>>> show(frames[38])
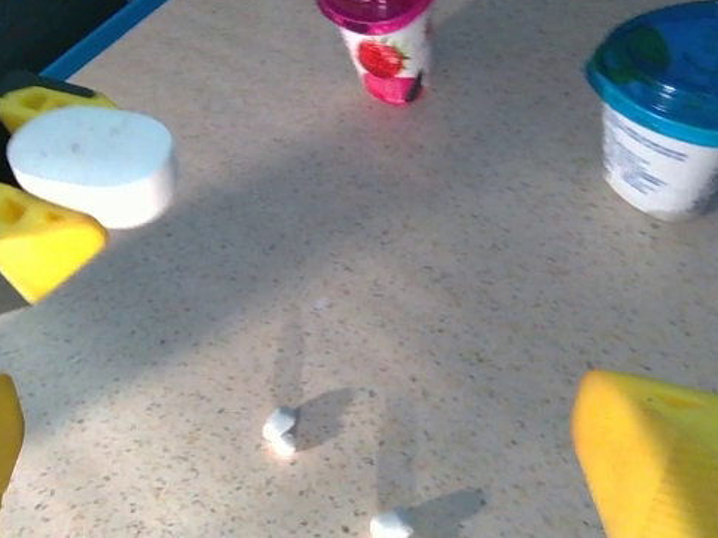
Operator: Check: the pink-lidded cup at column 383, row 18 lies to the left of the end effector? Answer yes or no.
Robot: No
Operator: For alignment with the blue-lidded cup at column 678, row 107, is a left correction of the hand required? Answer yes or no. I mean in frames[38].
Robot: No
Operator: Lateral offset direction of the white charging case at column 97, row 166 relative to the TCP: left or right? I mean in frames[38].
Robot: Left!
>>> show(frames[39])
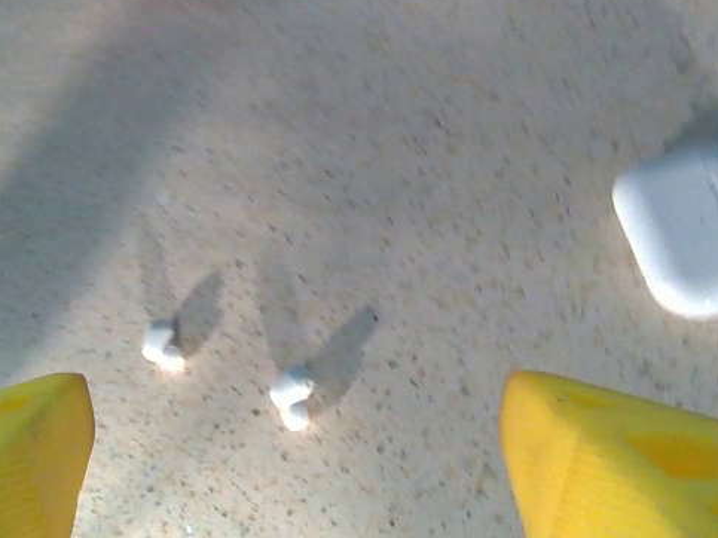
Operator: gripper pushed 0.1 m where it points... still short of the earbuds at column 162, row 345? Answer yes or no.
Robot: Yes
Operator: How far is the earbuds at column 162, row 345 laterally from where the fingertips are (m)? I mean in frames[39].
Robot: Looks like 0.066 m left.
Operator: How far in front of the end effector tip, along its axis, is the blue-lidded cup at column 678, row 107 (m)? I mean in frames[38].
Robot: 0.217 m from the fingertips.
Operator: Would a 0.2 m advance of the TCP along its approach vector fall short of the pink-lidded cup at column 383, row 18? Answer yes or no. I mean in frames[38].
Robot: Yes
